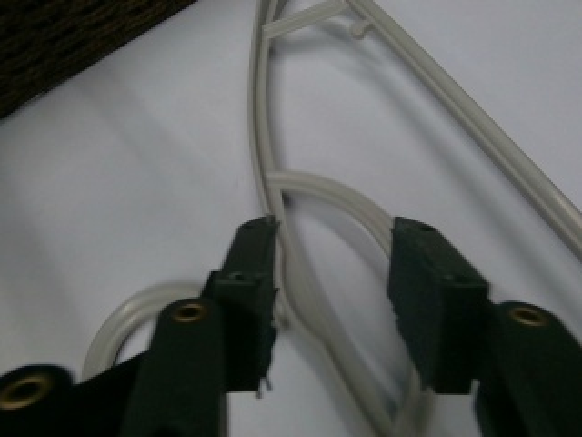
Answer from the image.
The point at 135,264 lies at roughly 18.1 cm from the camera.
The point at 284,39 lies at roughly 24.4 cm from the camera.
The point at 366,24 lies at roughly 23.4 cm from the camera.
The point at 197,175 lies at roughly 20.1 cm from the camera.
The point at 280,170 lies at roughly 19.3 cm from the camera.
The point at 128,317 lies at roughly 16.4 cm from the camera.
